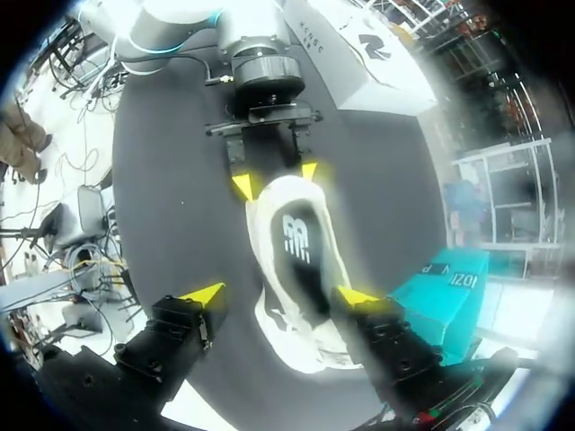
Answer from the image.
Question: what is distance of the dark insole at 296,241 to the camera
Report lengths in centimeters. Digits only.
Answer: 21.8

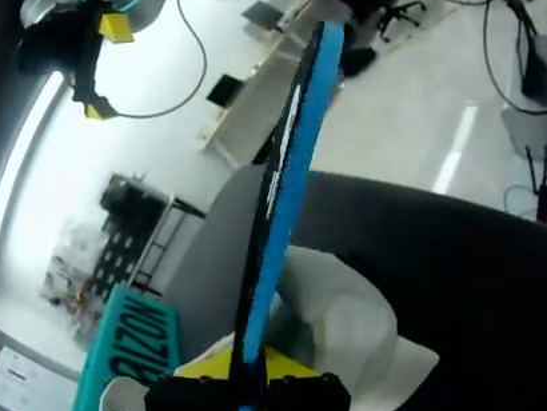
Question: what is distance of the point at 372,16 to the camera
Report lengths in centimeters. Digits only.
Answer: 292.3

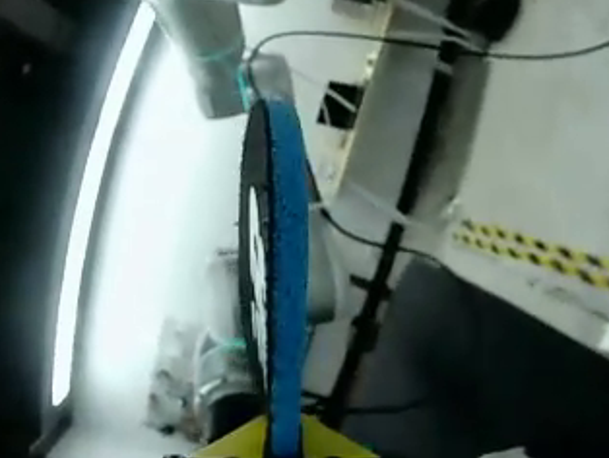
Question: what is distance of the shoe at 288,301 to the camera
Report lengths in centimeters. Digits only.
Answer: 8.0

